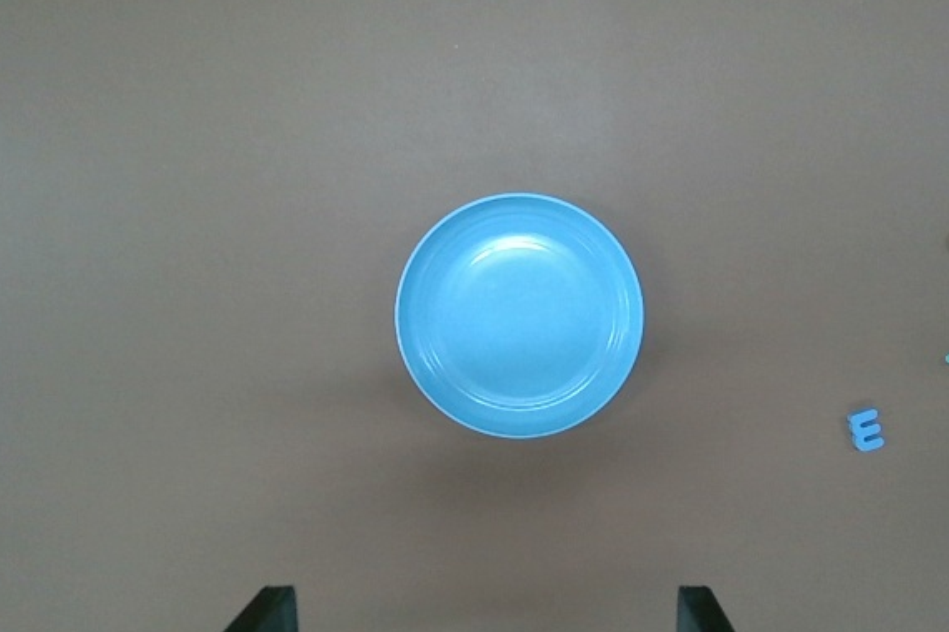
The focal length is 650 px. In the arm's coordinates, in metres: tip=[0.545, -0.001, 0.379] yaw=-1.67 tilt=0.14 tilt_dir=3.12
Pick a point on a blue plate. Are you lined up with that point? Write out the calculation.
Blue plate: at (518, 306)
Going straight down, the gripper lands at: (511, 328)
Gap right in the picture ~ 0.006 m
Gap up in the picture ~ 0.019 m
Picture right, in the arm's axes = (cos(yaw), sin(yaw)) = (cos(-1.67), sin(-1.67)) = (-0.099, -0.995)
Picture up, in the arm's axes = (-sin(yaw), cos(yaw)) = (0.995, -0.099)
Move = gap right * picture right + gap up * picture up = 0.006 * (-0.099, -0.995) + 0.019 * (0.995, -0.099) = (0.018, -0.008) m
New position = tip + move = (0.545, -0.001) + (0.018, -0.008) = (0.563, -0.009) m
Length of the move = sqrt(0.018**2 + (-0.008)**2) = 0.01970 m
Lined up (within 0.02 m)? 0.01970 < 0.02, so yes
